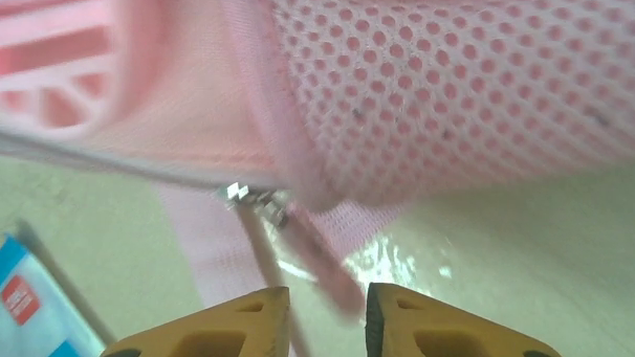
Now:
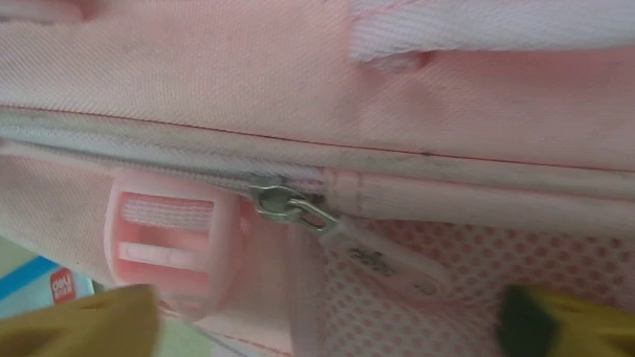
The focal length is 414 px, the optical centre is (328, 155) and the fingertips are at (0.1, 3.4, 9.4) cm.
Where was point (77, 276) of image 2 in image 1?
[33, 281]
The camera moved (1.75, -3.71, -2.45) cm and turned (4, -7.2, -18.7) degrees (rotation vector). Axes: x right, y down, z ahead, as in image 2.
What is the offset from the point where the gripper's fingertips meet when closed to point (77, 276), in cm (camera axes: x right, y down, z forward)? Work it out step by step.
Match in image 1: (33, 281)
Lens distortion: small
With the camera's turn undone = (33, 281) rotated by (-4, 7.2, 18.7) degrees = (74, 214)
Shift in y = 214 - 276 = -62 px
Pixels from centre = 214 - 155 = 59 px
Depth = (focal length * move down - pixels from centre * move ahead) / shift = (414 * (-3.71) - 59 * (-2.45)) / (-62) = (-1535.94 - (-144.55)) / (-62) = -1391.39 / (-62) = 22.4 cm
Right of the camera ~ -13.8 cm
Down from the camera ~ 6.6 cm
Offset = (right, down, depth) - fingertips = (-13.8, 6.6, 22.4) - (0.1, 3.4, 9.4) = (-13.9, 3.2, 13.0) cm
Between the fingers? no
